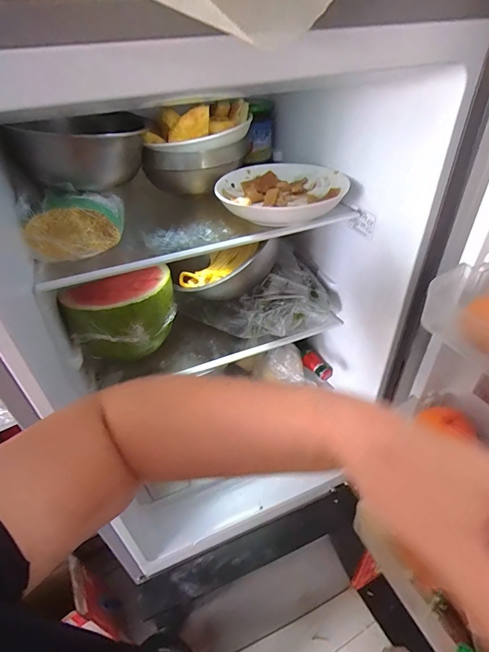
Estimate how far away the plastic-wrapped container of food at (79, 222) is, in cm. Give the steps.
Opposite edges: (22, 224), (124, 224)
Physical span ≈ 12.6 cm
Span in pixels = 124 - 22 = 102 px
Focal length ≈ 370 px
Distance from the camera = focal length * physical span / span in pixels = 370 * 12.6 / 102 = 45.7 cm
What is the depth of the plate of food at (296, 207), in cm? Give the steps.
Opposite edges: (214, 193), (347, 193)
Physical span ≈ 19.5 cm
Span in pixels = 347 - 214 = 133 px
Distance from the camera = focal length * physical span / span in pixels = 370 * 19.5 / 133 = 54.2 cm
